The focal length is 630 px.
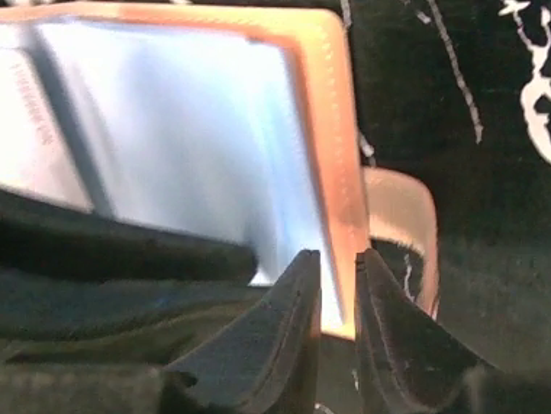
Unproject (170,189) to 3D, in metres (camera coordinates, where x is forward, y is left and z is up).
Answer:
(0.182, 0.029, 0.005)

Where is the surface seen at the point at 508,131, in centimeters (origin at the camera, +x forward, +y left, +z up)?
(13.2, -5.1, 1.6)

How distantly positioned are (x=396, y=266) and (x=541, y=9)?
0.263ft

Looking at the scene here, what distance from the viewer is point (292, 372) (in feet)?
0.269

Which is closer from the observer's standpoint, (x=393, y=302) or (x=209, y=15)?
(x=393, y=302)

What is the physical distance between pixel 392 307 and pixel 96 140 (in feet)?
0.364

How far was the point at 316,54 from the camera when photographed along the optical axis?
5.35 inches

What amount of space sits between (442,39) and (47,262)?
0.330 feet

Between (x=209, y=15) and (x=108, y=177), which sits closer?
(x=209, y=15)

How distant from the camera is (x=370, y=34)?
133 millimetres

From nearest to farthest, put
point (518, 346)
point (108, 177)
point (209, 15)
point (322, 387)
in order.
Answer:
point (209, 15) → point (518, 346) → point (108, 177) → point (322, 387)

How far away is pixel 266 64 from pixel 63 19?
0.058m

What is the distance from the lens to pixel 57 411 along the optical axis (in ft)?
0.111

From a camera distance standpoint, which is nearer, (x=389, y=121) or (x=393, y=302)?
(x=393, y=302)

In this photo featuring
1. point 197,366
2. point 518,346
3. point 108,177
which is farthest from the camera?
point 108,177

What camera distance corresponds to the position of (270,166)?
15.8 cm

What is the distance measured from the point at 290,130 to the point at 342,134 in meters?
0.012

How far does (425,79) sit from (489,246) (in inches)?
1.87

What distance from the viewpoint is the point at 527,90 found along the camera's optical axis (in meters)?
0.125

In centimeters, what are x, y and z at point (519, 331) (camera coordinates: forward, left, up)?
(16.6, -6.7, -3.4)

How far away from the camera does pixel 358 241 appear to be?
166 millimetres

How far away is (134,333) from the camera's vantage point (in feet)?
0.420

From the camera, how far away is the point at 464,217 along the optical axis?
15.2 centimetres
